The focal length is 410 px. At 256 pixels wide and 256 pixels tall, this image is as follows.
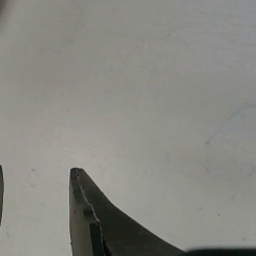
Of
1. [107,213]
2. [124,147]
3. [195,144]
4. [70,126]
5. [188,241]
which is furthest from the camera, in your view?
[70,126]

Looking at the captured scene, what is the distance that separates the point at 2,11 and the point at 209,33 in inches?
10.71

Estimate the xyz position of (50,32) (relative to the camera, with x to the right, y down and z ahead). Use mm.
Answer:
(-88, -109, 461)

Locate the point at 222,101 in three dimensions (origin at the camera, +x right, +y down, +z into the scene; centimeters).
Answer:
(7.5, -2.2, 35.3)

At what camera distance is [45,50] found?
1.489 feet

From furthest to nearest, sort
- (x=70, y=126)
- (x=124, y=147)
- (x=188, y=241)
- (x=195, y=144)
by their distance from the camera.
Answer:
(x=70, y=126), (x=124, y=147), (x=195, y=144), (x=188, y=241)

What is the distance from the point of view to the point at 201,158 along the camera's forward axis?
1.123 feet

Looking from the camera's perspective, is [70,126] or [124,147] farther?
[70,126]

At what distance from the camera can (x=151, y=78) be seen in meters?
0.387

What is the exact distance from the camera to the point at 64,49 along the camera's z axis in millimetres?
443

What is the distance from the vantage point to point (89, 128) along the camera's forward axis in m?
0.394

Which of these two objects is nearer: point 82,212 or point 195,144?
point 82,212

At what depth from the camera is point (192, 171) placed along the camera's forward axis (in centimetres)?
34.1

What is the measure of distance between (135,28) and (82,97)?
0.085 metres

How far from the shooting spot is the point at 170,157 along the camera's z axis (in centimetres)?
35.3

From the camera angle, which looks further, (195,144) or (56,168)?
(56,168)

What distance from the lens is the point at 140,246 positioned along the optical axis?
0.263 ft

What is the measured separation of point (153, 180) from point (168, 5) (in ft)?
0.567

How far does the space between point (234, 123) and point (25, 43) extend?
25.8cm

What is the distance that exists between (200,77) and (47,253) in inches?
8.10

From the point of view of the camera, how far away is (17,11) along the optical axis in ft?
1.635

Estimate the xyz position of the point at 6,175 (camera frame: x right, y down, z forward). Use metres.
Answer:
(-0.126, 0.050, 0.413)
